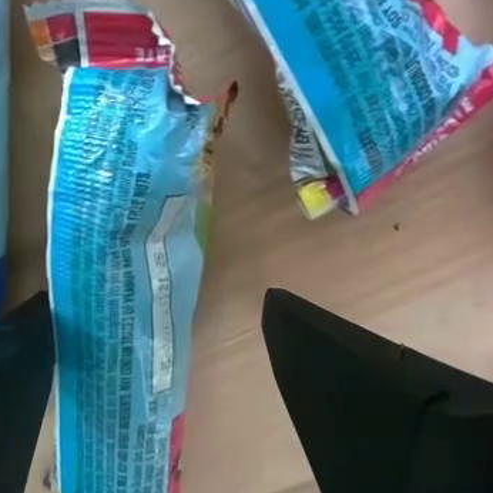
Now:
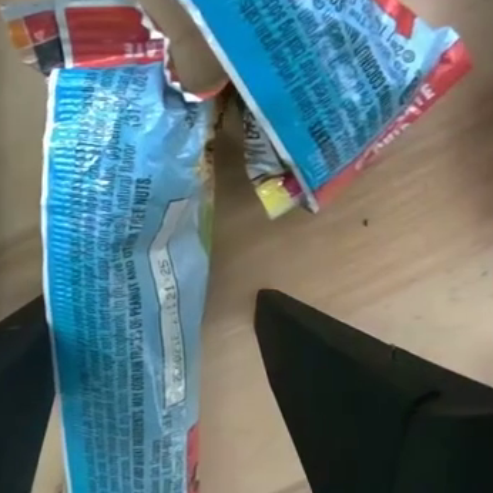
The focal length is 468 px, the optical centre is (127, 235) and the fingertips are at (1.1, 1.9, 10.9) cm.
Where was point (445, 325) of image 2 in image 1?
[467, 329]
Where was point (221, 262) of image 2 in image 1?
[247, 259]
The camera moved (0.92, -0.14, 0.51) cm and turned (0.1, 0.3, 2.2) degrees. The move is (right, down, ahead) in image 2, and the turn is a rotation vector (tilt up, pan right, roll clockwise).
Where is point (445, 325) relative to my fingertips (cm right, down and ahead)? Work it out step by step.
Match in image 1: (467, 329)
Lens distortion: small
With the camera's turn undone = (467, 329) rotated by (-0.1, -0.3, -2.2) degrees = (467, 316)
Parallax in x = 467 - 445 = 22 px
Pixels from centre = 467 - 127 = 340 px
Depth = (focal length * move right - pixels from centre * move ahead) / parallax = (468 * 0.92 - 340 * 0.51) / 22 = (430.56 - 173.4) / 22 = 257.16 / 22 = 11.7 cm
Right of the camera: about 8.1 cm
Down from the camera: about 2.3 cm
Offset = (right, down, depth) - fingertips = (8.1, 2.3, 11.7) - (1.1, 1.9, 10.9) = (7.0, 0.4, 0.8) cm
Between the fingers? no
